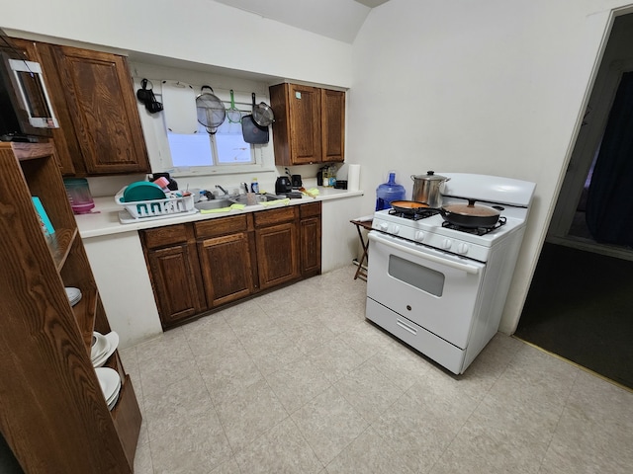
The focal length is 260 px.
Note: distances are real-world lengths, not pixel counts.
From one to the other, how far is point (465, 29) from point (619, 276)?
3114 mm

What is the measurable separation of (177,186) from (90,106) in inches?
30.8

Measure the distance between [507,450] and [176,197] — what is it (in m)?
2.51

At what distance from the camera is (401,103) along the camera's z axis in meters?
2.52

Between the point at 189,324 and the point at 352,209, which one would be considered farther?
the point at 352,209

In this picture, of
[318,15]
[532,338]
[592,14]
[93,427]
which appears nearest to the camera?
[93,427]

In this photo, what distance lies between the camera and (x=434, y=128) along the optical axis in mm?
2311

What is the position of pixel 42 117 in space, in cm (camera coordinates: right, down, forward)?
(-149, -65, 142)

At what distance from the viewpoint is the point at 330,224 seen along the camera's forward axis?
9.66 feet

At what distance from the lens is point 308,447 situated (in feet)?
4.35

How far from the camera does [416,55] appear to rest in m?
2.31

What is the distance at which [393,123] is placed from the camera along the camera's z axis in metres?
2.64

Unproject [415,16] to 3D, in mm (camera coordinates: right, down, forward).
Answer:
(851, -1892, 2244)

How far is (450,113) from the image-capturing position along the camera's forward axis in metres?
2.18

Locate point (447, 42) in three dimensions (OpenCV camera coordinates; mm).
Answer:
(1048, -1555, 2098)

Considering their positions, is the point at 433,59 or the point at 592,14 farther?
the point at 433,59

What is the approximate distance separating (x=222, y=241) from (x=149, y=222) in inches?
21.7

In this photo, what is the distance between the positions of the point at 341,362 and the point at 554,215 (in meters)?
3.97

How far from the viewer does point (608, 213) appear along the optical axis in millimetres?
3381

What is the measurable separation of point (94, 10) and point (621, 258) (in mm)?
5737

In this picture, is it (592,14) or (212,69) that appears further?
(212,69)

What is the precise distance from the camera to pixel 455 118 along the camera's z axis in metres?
2.16

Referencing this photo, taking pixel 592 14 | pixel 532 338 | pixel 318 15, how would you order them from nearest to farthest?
pixel 592 14, pixel 532 338, pixel 318 15
